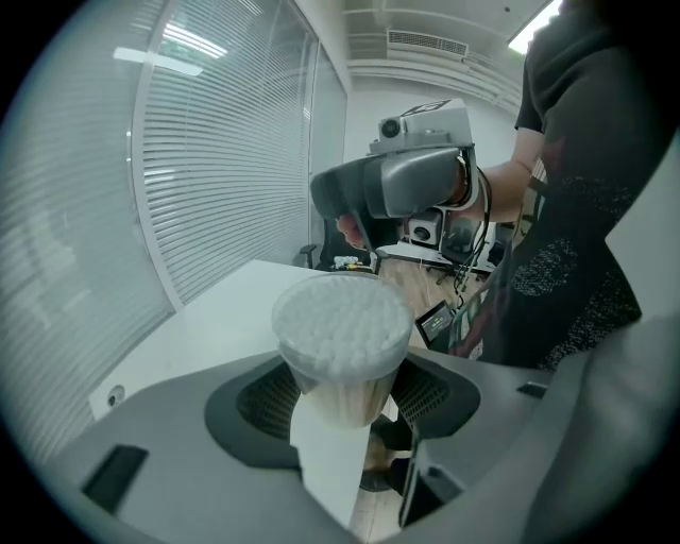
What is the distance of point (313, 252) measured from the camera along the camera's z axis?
1.41 meters

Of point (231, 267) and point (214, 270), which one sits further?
point (231, 267)

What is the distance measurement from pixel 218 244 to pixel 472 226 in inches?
111.92

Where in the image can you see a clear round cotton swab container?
(343, 329)

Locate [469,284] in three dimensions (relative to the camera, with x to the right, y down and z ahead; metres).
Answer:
(1.992, 0.193, 2.090)

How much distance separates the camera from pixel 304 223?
121.0 centimetres

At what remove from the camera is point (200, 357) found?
267 mm

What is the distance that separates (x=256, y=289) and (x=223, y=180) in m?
0.43

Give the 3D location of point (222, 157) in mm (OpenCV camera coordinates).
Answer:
(-431, -419, 434)

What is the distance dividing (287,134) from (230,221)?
24.79 inches

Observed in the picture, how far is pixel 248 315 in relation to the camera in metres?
0.40

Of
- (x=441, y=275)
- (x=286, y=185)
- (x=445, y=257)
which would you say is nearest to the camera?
(x=286, y=185)

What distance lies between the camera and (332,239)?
4.794 feet

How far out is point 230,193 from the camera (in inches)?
20.61

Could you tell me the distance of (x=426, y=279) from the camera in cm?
206.7

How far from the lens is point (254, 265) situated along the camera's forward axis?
65.2 centimetres

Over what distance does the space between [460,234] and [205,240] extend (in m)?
2.73

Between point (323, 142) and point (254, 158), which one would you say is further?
point (323, 142)
